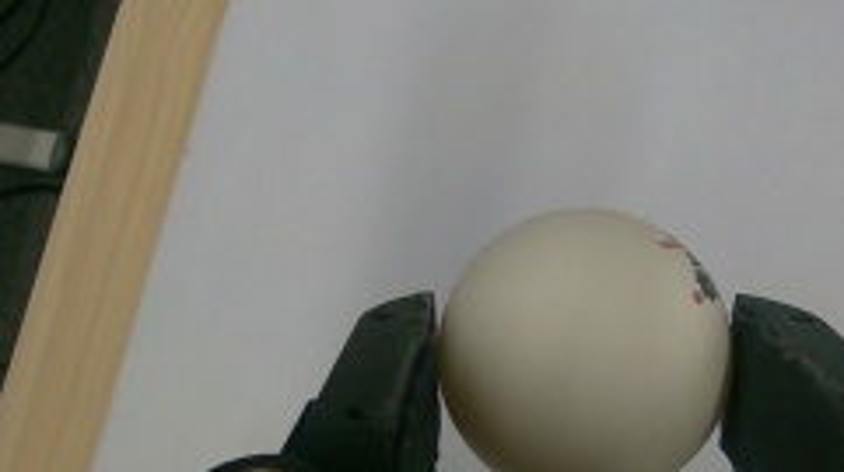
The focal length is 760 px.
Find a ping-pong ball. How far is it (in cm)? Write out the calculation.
Position in the image: (583, 368)
Opposite edges: (439, 356), (726, 356)
Size in pixels = 726 - 439 = 287 px
True size ≈ 3.3 cm
Depth = focal length * true size / size in pixels = 760 * 3.3 / 287 = 8.7 cm
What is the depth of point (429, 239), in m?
0.357
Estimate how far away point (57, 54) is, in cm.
142.1
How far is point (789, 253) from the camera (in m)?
0.311
